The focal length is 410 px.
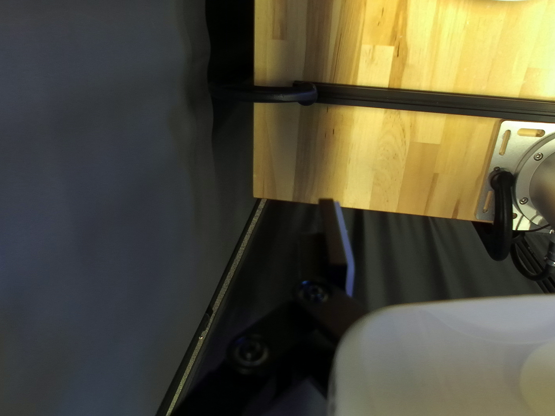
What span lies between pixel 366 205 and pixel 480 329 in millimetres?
467

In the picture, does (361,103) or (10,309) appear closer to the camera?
(10,309)

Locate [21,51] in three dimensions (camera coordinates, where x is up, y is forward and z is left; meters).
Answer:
(0.108, 0.290, 0.177)

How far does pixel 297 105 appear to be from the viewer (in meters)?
0.489

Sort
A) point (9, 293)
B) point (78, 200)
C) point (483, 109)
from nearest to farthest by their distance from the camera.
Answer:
point (9, 293), point (78, 200), point (483, 109)

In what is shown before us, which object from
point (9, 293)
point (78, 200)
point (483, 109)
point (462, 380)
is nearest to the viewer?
point (462, 380)

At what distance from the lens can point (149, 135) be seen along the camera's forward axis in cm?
46.1

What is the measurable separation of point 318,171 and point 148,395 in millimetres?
363

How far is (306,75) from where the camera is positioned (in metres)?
0.472

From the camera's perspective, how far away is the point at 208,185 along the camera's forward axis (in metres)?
0.635

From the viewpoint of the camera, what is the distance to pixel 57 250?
34.4cm

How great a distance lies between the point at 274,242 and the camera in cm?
76.8

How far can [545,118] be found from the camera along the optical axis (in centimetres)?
43.9

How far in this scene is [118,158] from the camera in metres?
0.411

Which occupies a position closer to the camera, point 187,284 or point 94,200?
point 94,200

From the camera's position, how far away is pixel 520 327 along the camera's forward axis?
2.80 inches

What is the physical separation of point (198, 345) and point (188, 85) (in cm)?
39.1

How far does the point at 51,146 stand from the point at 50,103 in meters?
0.033

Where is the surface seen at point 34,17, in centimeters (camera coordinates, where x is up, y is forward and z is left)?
(13.5, 29.8, 17.3)

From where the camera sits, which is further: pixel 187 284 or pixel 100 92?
pixel 187 284

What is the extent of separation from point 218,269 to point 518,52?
1.764 ft

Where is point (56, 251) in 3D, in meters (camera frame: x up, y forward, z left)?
(-0.036, 0.342, 0.183)

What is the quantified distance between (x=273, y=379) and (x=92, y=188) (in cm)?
33.6
